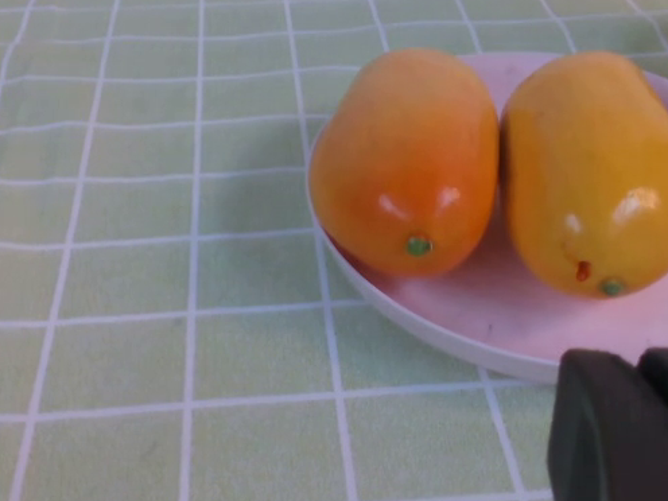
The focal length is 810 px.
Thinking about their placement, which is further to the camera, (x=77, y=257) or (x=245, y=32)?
(x=245, y=32)

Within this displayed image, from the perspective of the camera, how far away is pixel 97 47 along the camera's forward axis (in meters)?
0.43

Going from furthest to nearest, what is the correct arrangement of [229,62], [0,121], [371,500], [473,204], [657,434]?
[229,62] → [0,121] → [473,204] → [371,500] → [657,434]

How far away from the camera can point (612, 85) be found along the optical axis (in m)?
0.28

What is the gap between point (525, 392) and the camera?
26.4 centimetres

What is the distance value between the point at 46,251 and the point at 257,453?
126 millimetres

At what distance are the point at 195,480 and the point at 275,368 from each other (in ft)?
0.15

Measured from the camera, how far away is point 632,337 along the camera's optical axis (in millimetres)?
279

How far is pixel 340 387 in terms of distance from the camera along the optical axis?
0.871 feet

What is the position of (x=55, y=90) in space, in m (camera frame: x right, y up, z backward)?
(-0.137, 0.079, -0.397)

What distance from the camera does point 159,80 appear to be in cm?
40.4

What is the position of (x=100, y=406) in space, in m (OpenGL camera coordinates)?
(-0.075, -0.050, -0.261)

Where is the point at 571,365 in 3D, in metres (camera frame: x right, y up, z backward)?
(0.031, -0.015, -0.108)

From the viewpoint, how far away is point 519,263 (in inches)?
11.94

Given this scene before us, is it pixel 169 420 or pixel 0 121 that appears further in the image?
pixel 0 121

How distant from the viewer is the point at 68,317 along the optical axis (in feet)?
0.95

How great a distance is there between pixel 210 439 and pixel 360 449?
46mm

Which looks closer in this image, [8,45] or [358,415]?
[358,415]

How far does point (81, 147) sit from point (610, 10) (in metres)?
0.29

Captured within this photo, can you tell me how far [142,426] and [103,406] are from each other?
0.02 metres

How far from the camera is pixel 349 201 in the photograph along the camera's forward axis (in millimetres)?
264

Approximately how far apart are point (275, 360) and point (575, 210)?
0.354 ft

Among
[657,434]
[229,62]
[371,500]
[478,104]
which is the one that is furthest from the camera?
[229,62]
